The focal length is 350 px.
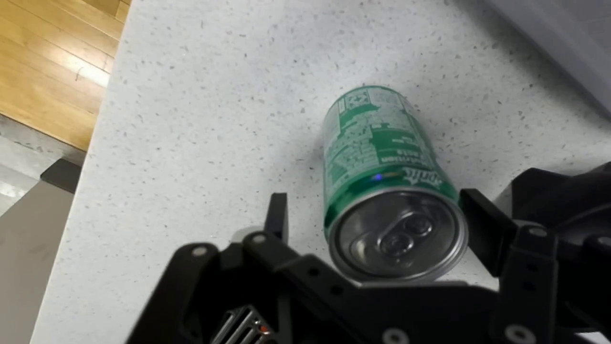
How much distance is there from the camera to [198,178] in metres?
0.252

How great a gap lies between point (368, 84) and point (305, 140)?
0.054 metres

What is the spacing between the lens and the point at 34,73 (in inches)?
44.72

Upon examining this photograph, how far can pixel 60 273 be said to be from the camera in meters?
0.321

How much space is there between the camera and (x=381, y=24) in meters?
0.188

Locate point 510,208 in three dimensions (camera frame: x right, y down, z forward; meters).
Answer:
(0.148, 0.029, 0.256)

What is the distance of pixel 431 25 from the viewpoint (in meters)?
0.187

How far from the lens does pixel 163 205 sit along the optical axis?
0.879 ft

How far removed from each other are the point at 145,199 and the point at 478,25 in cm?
25.0

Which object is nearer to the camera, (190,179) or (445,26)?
(445,26)

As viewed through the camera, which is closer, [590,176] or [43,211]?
[590,176]

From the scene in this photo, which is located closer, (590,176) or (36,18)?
(590,176)

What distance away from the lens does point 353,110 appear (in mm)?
180

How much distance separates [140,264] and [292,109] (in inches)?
8.16

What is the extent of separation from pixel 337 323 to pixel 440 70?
0.169m

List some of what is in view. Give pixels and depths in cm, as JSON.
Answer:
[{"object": "white speckled counter", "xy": [215, 120], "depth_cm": 22.4}]

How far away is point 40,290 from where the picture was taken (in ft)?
3.310

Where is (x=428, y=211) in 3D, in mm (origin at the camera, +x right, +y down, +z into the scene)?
(44, 16, 127)
